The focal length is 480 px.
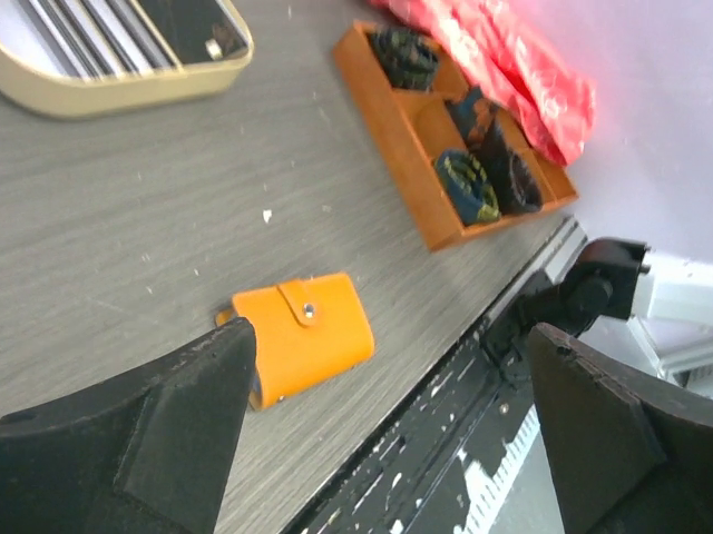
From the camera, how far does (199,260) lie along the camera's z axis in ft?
1.150

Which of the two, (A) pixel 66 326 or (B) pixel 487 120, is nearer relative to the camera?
(A) pixel 66 326

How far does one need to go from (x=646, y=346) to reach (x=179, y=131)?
2.483ft

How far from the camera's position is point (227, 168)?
39.7 cm

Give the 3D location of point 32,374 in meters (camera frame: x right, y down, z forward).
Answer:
(-0.170, 0.057, 0.267)

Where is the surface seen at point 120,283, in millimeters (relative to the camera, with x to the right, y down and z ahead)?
(-146, 10, 312)

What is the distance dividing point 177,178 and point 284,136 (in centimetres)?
11.9

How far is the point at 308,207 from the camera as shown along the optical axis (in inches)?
16.99

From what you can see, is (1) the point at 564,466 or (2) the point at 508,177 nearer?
(1) the point at 564,466

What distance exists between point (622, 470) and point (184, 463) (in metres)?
0.086

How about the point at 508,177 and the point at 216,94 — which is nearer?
the point at 216,94

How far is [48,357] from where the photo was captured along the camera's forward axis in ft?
0.900

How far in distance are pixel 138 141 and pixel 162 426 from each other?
316 mm

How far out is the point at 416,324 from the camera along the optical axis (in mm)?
456

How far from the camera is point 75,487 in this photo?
2.71 inches

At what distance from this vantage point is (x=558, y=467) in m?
0.115

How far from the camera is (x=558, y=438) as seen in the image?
0.115m

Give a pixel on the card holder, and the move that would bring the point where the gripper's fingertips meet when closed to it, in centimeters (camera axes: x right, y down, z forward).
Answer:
(304, 334), offset (-4.6, 2.9, 19.8)
